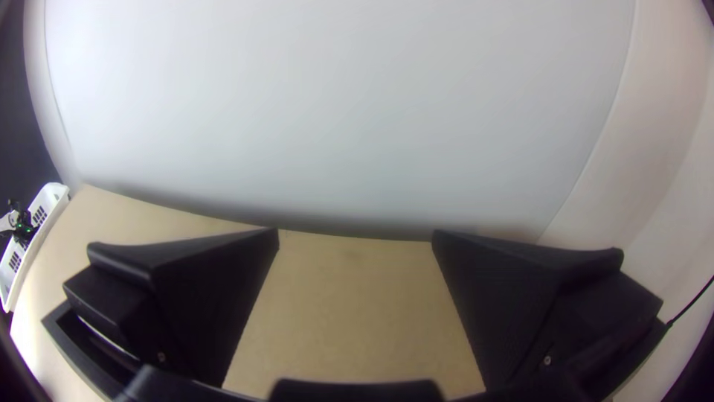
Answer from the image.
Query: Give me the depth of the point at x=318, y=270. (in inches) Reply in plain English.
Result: The point at x=318, y=270 appears at a camera distance of 16.3 inches.
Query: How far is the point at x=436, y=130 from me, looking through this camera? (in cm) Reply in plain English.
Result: The distance from the camera to the point at x=436, y=130 is 46.9 centimetres.
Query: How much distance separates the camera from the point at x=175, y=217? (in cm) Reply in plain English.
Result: Seen from the camera, the point at x=175, y=217 lies at a depth of 45.8 centimetres.
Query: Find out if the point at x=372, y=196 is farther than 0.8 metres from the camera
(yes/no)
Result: no
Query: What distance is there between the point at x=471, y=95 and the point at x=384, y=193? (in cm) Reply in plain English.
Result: From the point at x=471, y=95 to the point at x=384, y=193 it is 27.8 centimetres.
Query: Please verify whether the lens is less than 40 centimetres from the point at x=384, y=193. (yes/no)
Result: no
